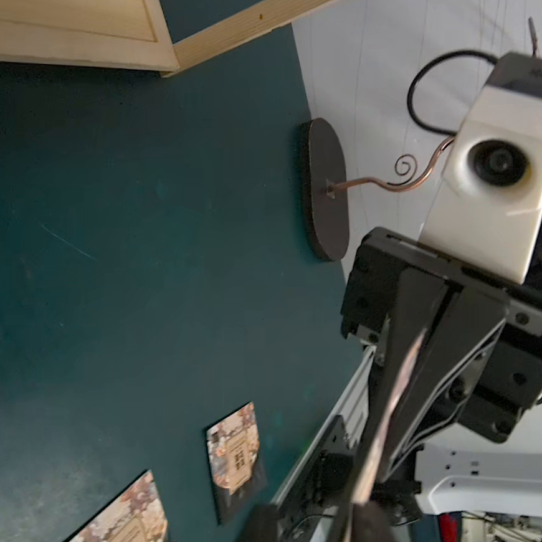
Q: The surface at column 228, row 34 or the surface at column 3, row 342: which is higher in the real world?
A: the surface at column 228, row 34
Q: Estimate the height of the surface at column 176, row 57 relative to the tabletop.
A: 2.5 centimeters
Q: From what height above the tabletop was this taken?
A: 28.1 centimeters
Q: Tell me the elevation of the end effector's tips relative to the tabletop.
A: 23.4 centimeters
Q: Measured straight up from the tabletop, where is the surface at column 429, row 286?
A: 24.8 centimeters
